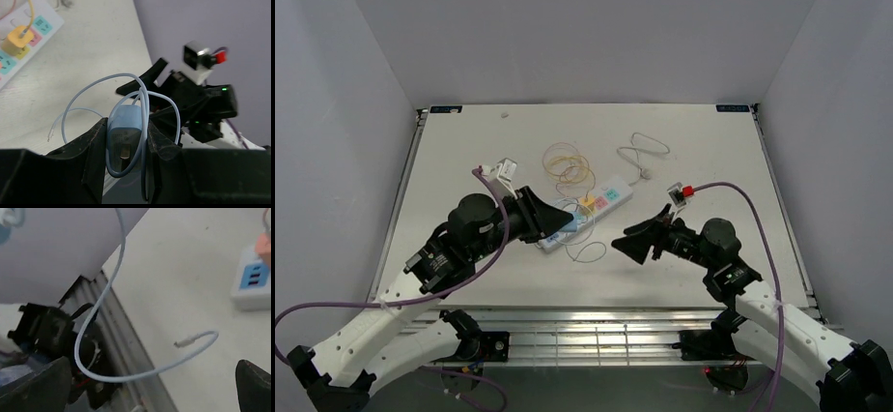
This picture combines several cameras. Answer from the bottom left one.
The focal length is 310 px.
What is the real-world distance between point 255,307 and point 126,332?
0.864 feet

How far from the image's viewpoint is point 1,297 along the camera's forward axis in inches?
31.09

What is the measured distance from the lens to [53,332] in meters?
0.484

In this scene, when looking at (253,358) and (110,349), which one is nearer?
(253,358)

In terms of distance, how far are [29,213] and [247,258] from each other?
530 millimetres

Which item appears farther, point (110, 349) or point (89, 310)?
point (89, 310)

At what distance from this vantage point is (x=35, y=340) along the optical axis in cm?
47.2

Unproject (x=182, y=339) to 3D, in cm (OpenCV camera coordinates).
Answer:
(6.7, 4.1, 43.1)

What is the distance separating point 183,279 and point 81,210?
1.203ft

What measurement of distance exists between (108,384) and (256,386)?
0.408 m

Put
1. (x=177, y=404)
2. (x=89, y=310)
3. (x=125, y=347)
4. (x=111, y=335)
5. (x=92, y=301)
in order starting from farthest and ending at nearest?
(x=92, y=301) > (x=89, y=310) > (x=111, y=335) > (x=125, y=347) > (x=177, y=404)

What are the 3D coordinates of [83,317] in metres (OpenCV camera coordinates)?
(-0.110, 0.018, 0.667)

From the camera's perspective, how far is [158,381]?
433 millimetres

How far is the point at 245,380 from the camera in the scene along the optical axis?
5.06 inches

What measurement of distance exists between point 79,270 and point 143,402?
46.8 centimetres

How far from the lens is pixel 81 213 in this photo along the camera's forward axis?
75.0 centimetres

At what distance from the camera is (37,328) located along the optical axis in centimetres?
48.2

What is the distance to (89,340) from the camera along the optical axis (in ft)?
1.799

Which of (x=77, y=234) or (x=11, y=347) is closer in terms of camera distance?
(x=11, y=347)

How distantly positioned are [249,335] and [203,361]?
0.067m

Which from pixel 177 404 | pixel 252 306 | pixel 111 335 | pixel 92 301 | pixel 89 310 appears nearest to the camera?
pixel 252 306

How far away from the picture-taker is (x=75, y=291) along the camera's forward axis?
2.696ft

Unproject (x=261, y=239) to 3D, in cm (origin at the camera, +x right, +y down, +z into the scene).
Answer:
(12.9, -7.1, 30.7)
